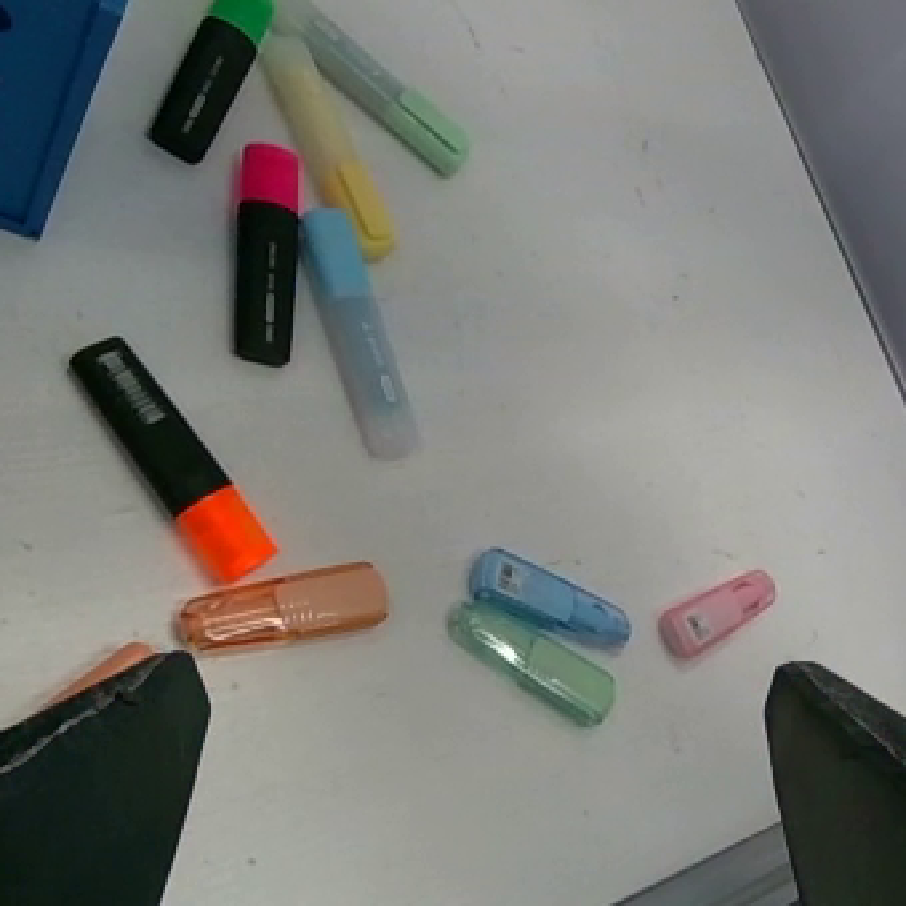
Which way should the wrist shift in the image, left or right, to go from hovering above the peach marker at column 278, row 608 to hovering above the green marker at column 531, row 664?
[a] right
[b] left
[a]
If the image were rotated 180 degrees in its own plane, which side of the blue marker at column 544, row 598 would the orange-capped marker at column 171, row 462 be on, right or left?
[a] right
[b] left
[a]
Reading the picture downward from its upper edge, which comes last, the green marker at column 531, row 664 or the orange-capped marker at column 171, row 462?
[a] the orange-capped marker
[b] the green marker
[b]
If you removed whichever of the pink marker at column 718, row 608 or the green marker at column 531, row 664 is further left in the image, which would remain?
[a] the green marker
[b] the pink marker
[b]
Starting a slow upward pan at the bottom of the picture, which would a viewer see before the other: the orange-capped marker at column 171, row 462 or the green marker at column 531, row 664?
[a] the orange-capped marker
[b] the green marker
[b]
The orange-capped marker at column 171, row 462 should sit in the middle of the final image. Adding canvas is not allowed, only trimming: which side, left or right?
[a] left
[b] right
[b]
